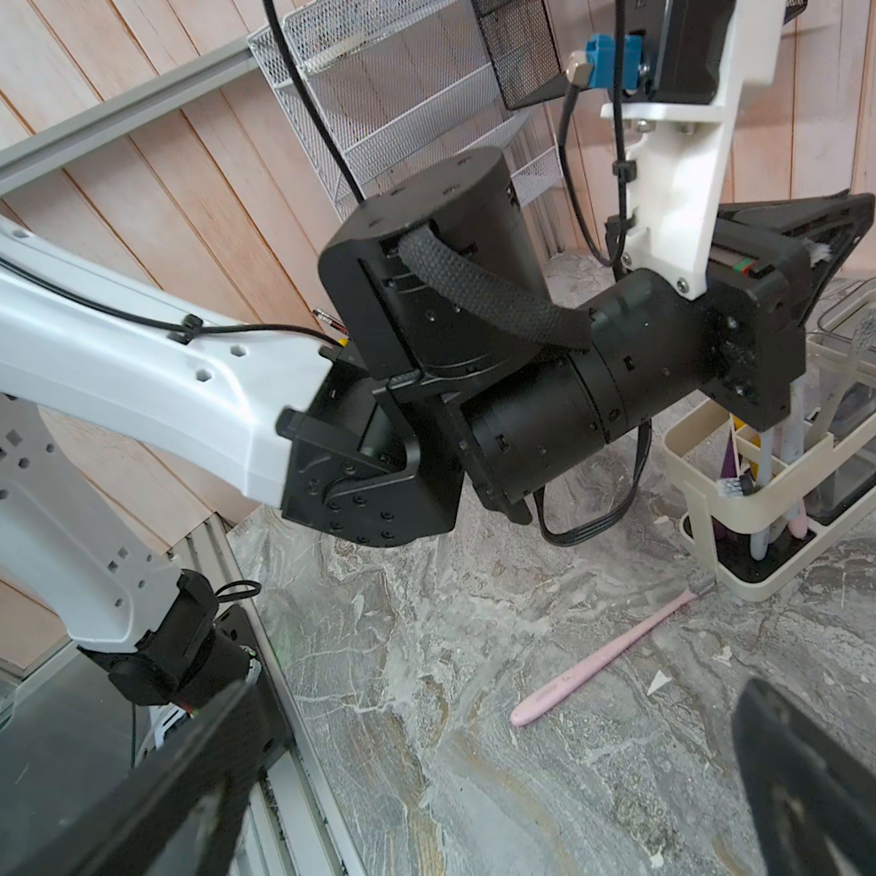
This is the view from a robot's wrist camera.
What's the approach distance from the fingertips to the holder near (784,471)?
about 20 cm

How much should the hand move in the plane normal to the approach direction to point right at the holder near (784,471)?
right 17 cm, down 7 cm

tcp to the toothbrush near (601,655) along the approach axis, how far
about 20 cm

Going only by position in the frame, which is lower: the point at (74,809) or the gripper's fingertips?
the point at (74,809)

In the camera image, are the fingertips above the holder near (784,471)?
no

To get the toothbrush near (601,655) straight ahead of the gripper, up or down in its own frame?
down

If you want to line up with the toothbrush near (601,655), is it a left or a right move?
right

